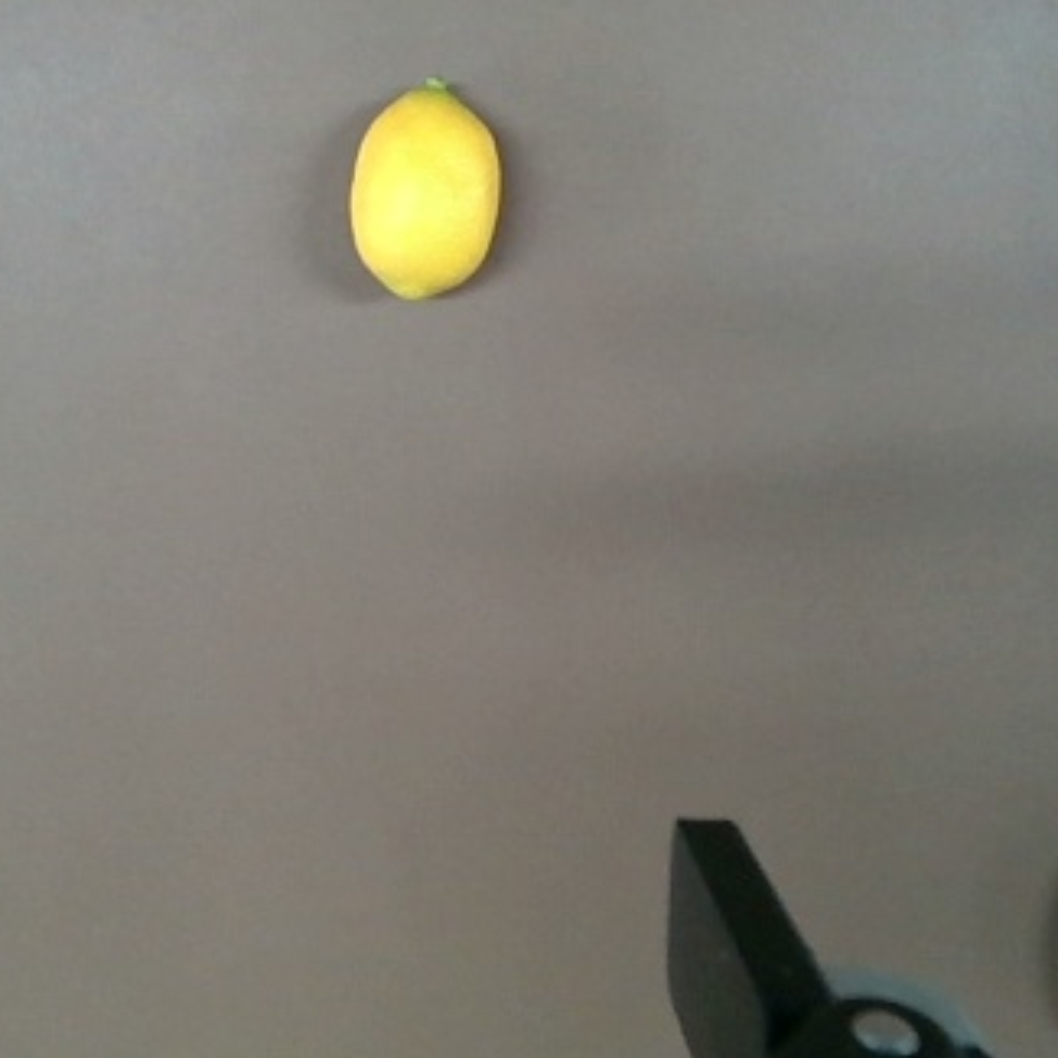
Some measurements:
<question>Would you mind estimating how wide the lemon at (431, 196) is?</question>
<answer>Something like 0.064 metres.</answer>
